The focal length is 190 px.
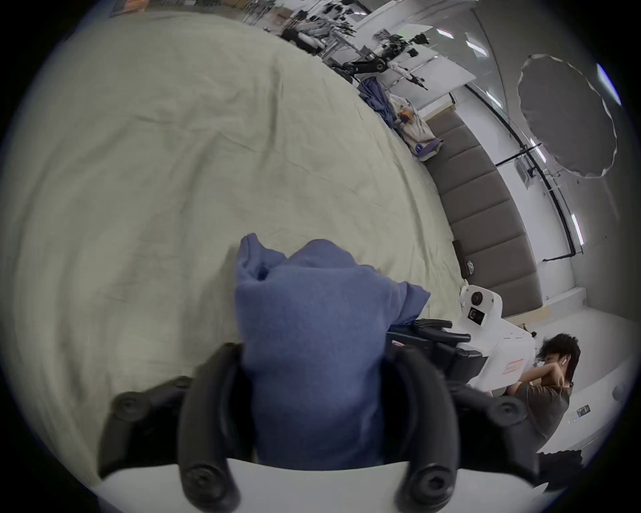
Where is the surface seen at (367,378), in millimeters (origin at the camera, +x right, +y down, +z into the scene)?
(20, 52, 69)

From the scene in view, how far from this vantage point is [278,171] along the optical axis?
15.8 centimetres

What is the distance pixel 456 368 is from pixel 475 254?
2.553 ft

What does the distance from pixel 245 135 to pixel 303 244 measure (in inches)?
4.66

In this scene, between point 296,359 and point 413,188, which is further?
point 413,188

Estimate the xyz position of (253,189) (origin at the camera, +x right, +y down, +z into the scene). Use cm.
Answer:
(-5.2, -5.3, 13.5)

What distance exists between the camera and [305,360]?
0.207 feet

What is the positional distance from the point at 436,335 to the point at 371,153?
34.5 cm

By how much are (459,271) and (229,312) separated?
2.619 feet

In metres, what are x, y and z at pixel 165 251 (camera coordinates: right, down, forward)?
(-0.087, -0.003, 0.083)

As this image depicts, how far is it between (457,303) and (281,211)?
590 mm

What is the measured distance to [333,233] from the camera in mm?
180

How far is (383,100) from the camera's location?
641 millimetres

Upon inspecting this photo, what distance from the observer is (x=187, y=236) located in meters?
0.094

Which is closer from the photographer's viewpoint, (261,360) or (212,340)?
(261,360)

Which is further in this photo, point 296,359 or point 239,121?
point 239,121

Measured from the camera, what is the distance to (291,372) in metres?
0.062

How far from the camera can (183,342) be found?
7.7 centimetres

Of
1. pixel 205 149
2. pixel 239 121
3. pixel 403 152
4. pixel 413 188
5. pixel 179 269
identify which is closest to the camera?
pixel 179 269

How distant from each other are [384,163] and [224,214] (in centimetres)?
37.1

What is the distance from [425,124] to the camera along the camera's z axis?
2.364 ft

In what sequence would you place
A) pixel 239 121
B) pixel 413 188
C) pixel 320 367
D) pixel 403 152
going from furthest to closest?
pixel 403 152 → pixel 413 188 → pixel 239 121 → pixel 320 367

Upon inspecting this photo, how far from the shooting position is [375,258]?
21.6cm
